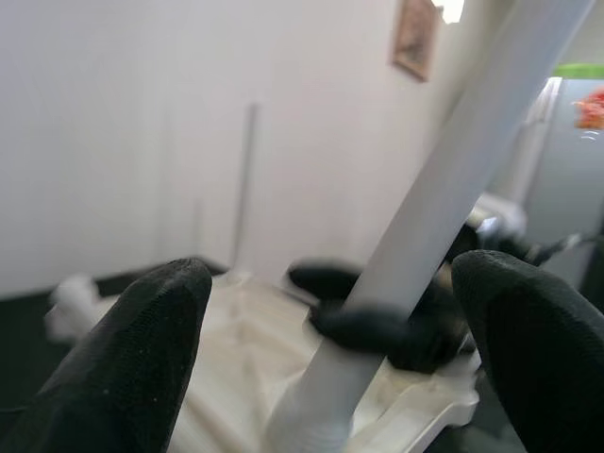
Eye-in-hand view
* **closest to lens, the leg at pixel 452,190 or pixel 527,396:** pixel 527,396
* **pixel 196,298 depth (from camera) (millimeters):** 90
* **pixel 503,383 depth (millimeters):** 78
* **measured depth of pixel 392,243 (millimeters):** 205
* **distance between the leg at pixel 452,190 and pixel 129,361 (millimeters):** 175
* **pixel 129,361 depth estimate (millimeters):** 62
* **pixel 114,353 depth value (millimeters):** 62
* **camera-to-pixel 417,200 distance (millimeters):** 202
